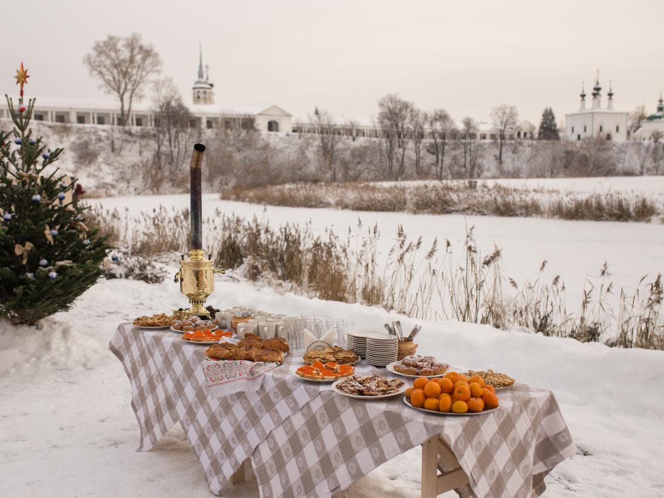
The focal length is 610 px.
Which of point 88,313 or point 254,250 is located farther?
point 254,250

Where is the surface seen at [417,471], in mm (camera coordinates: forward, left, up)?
(3867, -535, -1397)

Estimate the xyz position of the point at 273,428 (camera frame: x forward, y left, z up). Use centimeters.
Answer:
(308, 29, -90)

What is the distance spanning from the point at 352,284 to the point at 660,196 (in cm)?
1863

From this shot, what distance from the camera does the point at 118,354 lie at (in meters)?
4.47

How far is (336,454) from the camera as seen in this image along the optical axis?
2790mm

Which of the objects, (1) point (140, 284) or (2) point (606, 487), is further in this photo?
(1) point (140, 284)

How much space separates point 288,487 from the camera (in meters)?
2.99

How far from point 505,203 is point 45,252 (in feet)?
52.2

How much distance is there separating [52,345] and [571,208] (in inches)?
612

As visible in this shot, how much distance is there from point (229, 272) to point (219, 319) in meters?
6.24

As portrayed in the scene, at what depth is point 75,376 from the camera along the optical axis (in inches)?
224

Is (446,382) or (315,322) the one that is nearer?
(446,382)

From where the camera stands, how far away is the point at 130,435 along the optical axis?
4.41 m

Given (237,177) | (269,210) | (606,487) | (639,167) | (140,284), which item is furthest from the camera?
(639,167)

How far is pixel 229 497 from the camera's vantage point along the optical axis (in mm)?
3464

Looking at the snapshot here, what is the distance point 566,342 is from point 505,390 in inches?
119

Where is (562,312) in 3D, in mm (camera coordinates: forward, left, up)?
(7656, -2843, -787)

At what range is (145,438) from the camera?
4.11 m

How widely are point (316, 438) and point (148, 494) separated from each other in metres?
1.29

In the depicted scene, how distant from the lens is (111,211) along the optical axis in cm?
2197

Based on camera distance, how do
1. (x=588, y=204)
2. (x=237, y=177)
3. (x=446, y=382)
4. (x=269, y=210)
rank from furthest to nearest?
(x=237, y=177) > (x=269, y=210) > (x=588, y=204) > (x=446, y=382)

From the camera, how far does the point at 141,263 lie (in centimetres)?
1013
